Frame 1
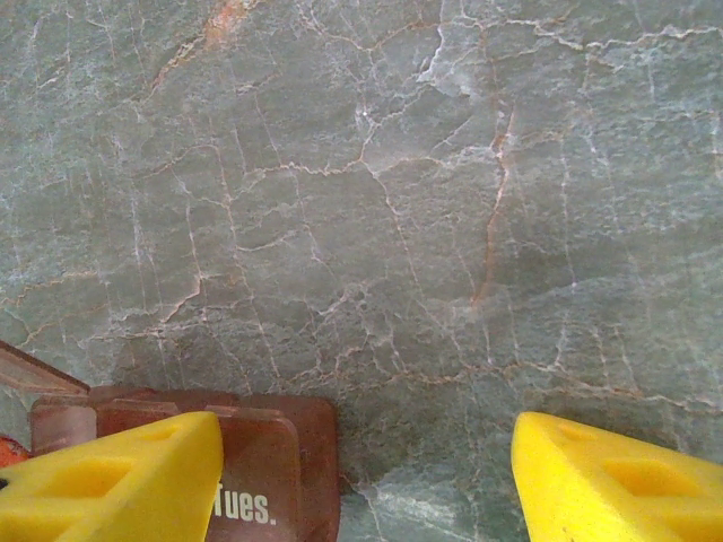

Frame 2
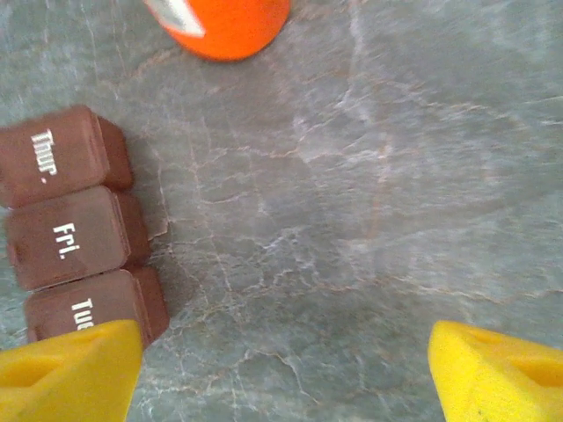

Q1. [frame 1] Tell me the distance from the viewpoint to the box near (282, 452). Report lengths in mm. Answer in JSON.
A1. {"estimate_mm": 93}

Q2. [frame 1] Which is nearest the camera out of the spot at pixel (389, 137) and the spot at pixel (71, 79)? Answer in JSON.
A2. {"estimate": "spot at pixel (389, 137)"}

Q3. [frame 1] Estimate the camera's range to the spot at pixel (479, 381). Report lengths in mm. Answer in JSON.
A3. {"estimate_mm": 97}

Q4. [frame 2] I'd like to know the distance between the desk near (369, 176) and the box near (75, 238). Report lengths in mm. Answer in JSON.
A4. {"estimate_mm": 106}

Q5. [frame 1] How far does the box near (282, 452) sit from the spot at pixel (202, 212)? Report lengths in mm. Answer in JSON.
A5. {"estimate_mm": 70}

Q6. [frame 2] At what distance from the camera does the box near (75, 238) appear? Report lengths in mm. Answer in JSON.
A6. {"estimate_mm": 113}

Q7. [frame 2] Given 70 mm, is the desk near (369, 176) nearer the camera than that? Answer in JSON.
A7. {"estimate": false}

